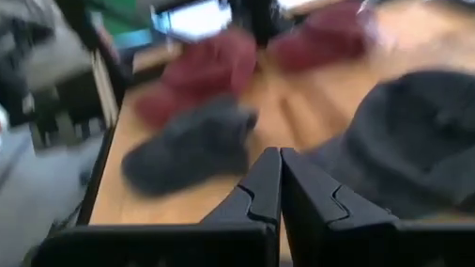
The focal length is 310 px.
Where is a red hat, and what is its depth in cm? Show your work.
Location: (209, 72)
Edges: (137, 101), (255, 52)
Size in the image = sqrt((255 - 137)^2 + (101 - 52)^2) = 128 px
Real size ≈ 24.3 cm
Depth = focal length * real size / size in the image = 310 * 24.3 / 128 = 58.9 cm
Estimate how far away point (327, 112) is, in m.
0.465
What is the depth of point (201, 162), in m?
0.421
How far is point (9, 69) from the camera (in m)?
0.732
